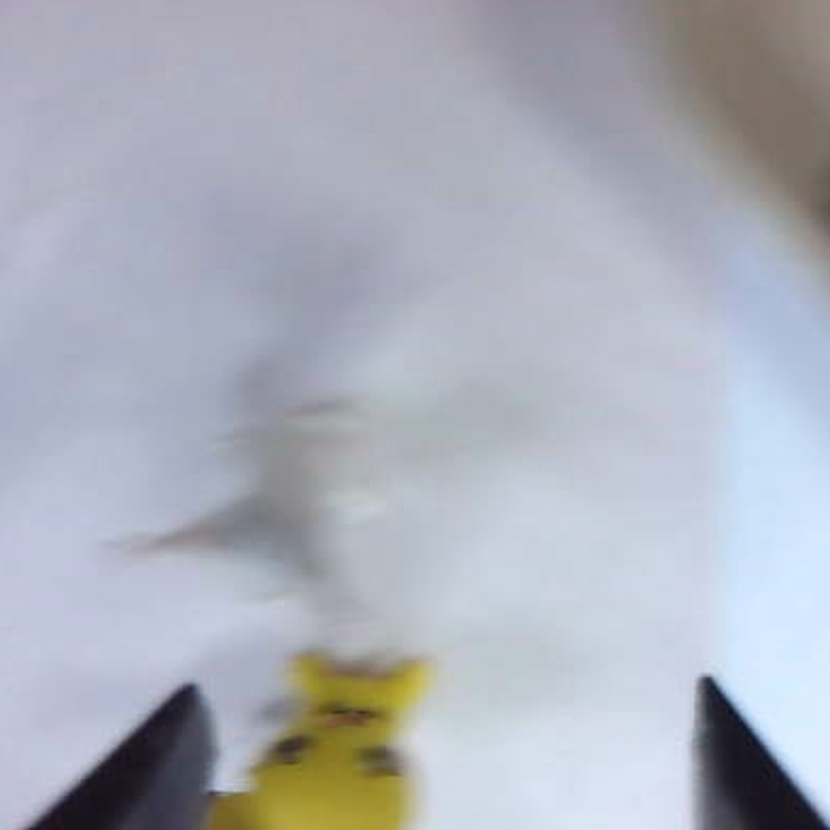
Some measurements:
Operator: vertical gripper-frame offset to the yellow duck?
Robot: A correction of 4 in down.
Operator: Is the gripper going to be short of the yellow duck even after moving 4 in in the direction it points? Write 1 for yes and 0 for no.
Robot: 0
